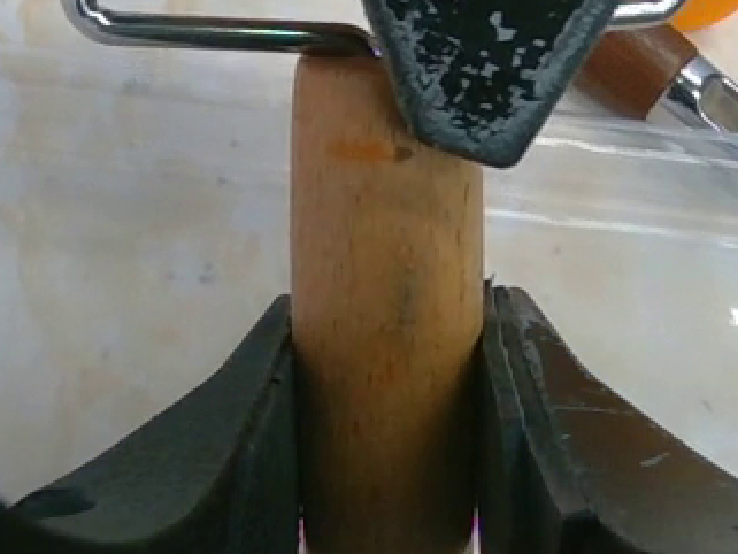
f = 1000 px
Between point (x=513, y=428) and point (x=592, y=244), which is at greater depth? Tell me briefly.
Point (x=592, y=244), by depth.

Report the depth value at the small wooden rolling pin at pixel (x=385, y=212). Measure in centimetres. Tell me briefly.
Roughly 10.8cm.

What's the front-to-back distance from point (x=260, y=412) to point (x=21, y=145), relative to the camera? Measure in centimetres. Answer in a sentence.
The gap is 12.8cm.

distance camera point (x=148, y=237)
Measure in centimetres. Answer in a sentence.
The depth is 22.4cm.

